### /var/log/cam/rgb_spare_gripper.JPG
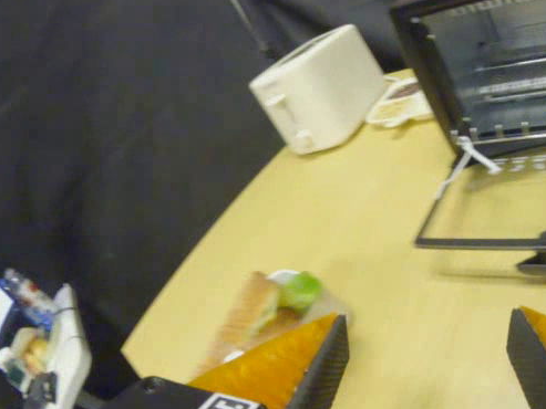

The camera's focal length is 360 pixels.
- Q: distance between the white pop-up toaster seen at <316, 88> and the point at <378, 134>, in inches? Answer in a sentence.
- That's roughly 5.1 inches.
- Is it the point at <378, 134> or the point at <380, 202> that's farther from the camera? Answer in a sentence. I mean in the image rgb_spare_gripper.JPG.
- The point at <378, 134> is more distant.
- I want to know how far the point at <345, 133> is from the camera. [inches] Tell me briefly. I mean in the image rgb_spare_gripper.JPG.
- About 21.3 inches from the camera.
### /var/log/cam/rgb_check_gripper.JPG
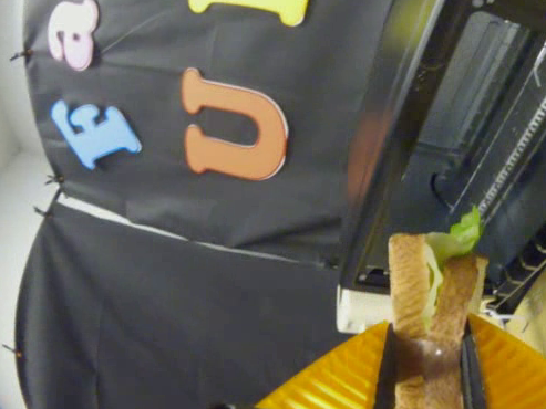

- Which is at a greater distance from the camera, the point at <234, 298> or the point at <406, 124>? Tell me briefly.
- Looks like the point at <234, 298>.
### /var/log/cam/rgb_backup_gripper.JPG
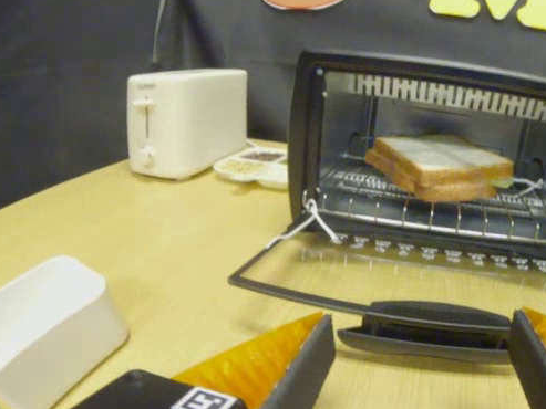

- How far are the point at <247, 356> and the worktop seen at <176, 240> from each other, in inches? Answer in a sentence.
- They're about 10.8 inches apart.
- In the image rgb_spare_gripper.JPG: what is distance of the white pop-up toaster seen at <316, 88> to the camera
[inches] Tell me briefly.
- Approximately 19.5 inches.
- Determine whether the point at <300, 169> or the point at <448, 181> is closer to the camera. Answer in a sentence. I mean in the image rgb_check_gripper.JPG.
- The point at <448, 181> is closest.
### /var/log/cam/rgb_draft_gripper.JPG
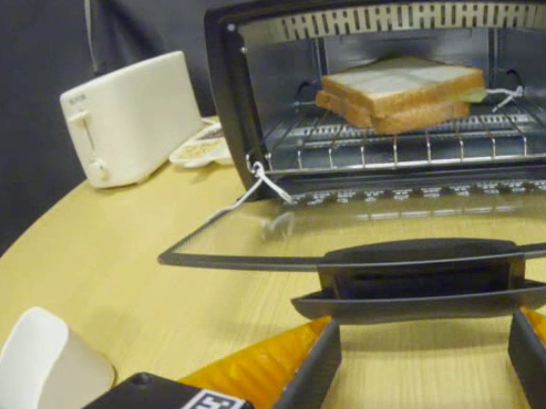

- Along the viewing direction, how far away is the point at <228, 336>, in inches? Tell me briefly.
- Around 8.5 inches.
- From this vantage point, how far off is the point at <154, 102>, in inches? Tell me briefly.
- 19.0 inches from the camera.
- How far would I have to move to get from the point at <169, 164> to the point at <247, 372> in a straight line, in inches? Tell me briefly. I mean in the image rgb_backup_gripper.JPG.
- ~18.0 inches
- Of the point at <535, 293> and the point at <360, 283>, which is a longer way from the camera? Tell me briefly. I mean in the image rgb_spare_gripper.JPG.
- The point at <360, 283>, by depth.
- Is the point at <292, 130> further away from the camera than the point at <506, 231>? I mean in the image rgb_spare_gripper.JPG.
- yep
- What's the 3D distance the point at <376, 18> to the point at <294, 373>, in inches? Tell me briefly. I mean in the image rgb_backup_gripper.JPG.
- About 32.4 inches, straight-line.
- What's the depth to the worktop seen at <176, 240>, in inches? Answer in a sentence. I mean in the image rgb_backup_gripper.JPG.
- The worktop seen at <176, 240> sits about 14.8 inches away.
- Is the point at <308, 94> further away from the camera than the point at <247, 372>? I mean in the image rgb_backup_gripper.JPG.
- yep
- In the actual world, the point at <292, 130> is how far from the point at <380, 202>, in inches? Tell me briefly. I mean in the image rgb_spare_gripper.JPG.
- 8.8 inches
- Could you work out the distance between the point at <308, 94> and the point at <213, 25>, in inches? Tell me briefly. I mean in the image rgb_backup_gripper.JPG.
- Roughly 28.5 inches in a straight line.
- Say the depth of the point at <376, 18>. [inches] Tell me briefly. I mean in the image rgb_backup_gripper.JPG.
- Close to 27.0 inches.
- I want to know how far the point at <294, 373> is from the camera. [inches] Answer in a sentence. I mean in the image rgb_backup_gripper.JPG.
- The camera is 4.2 inches from the point at <294, 373>.
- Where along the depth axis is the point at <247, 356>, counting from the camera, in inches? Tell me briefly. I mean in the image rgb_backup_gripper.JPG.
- 4.6 inches, roughly.
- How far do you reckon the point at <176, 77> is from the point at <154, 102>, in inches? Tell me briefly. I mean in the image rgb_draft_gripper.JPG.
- 2.8 inches
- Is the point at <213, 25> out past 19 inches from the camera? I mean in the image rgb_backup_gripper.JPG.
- yep
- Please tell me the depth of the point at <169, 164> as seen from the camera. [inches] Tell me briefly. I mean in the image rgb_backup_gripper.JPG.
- About 20.6 inches from the camera.
